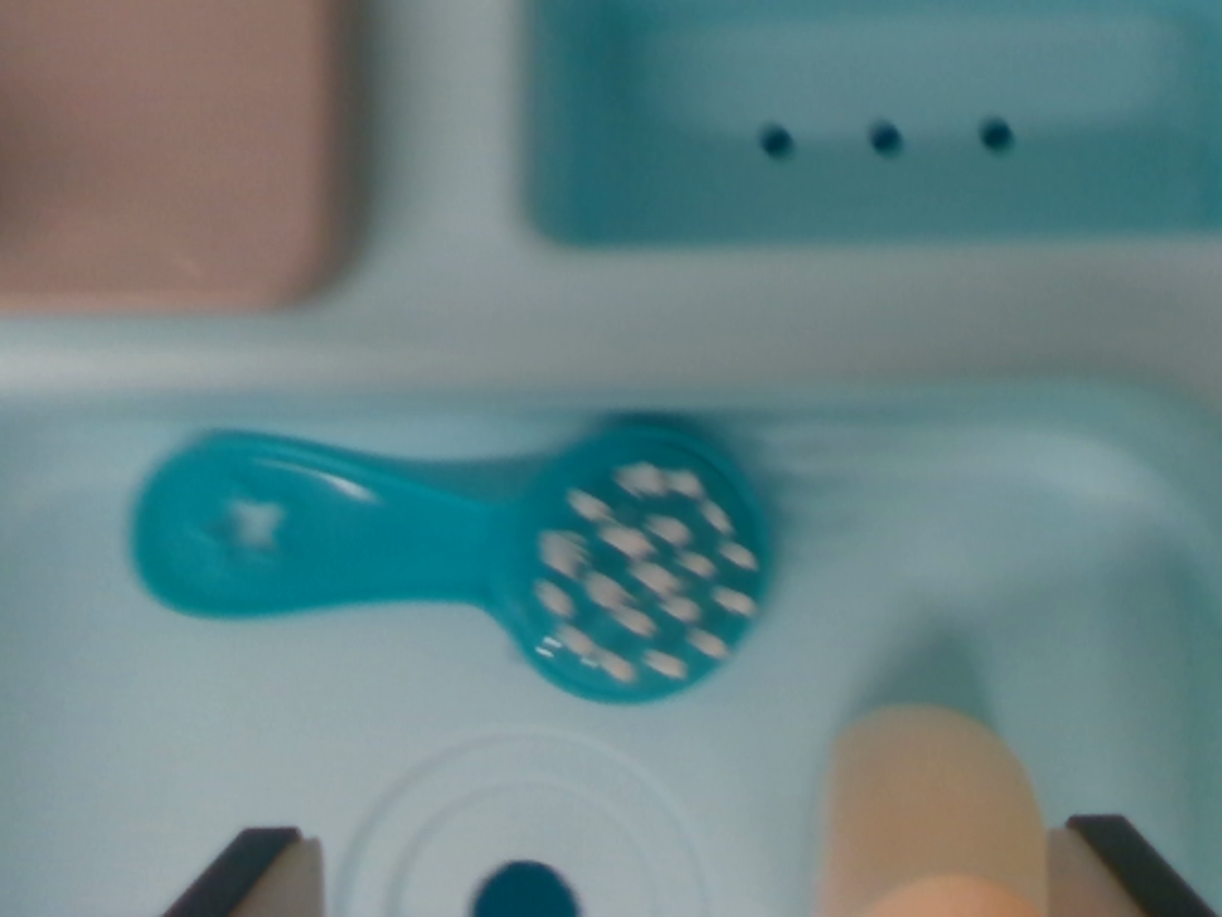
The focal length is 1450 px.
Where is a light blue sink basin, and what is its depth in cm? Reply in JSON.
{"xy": [1161, 559], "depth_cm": 21.8}
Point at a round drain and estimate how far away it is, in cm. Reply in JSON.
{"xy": [521, 846], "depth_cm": 23.3}
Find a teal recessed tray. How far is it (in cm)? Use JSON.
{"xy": [922, 70], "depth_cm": 21.2}
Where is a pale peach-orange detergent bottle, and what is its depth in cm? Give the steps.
Location: (939, 810)
Edge pixels: (829, 810), (1039, 810)
Apparent size = 1039 - 829 = 210 px
True size: about 2.7 cm
Distance from the camera = focal length * true size / apparent size = 1450 * 2.7 / 210 = 18.6 cm
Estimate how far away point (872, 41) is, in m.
0.211
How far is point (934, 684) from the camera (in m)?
0.228
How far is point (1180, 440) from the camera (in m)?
0.187
